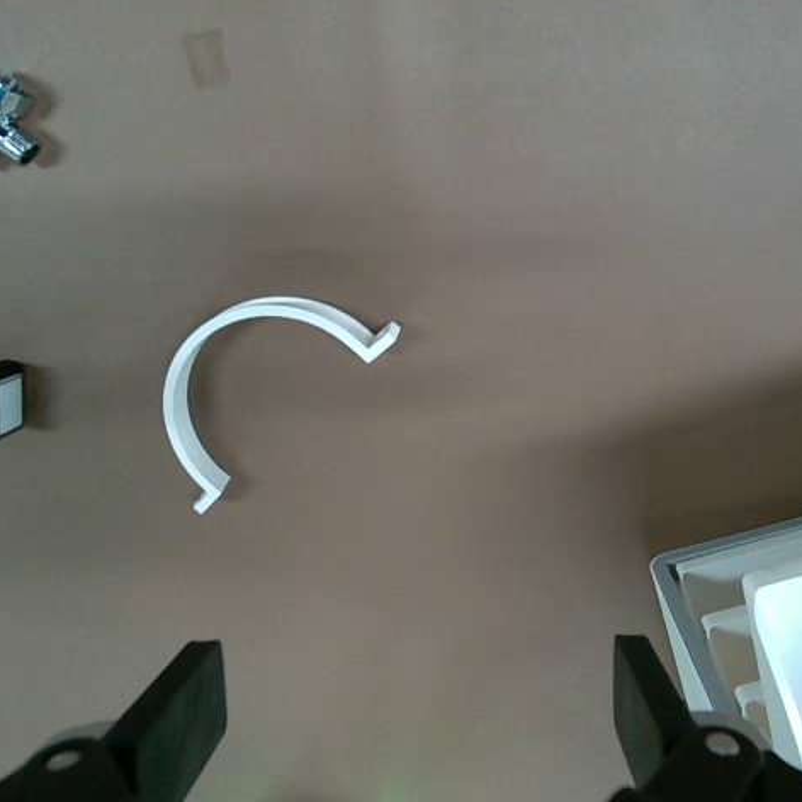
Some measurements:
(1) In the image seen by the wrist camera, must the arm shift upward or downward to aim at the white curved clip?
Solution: Go up to aim at the white curved clip.
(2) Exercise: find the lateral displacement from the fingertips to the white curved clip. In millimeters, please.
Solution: 54 millimeters left to line up with the white curved clip.
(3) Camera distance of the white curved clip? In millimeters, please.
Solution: Around 432 millimeters.
